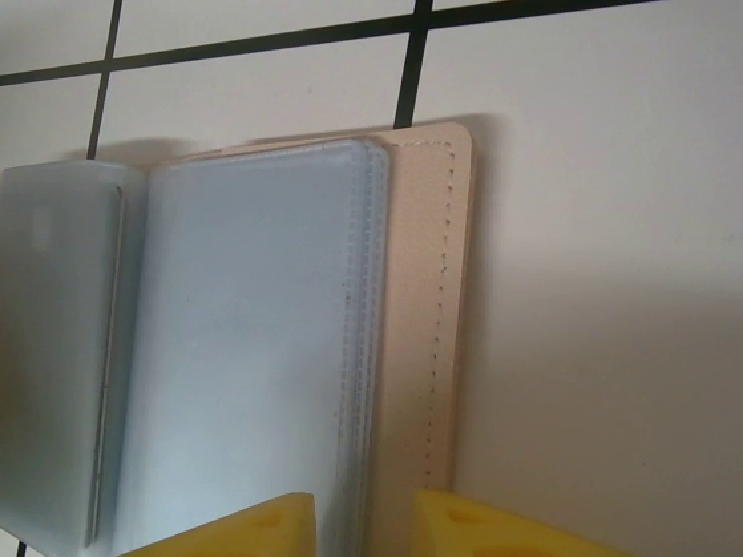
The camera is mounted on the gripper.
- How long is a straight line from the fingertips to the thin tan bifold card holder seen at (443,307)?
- 0.040m.
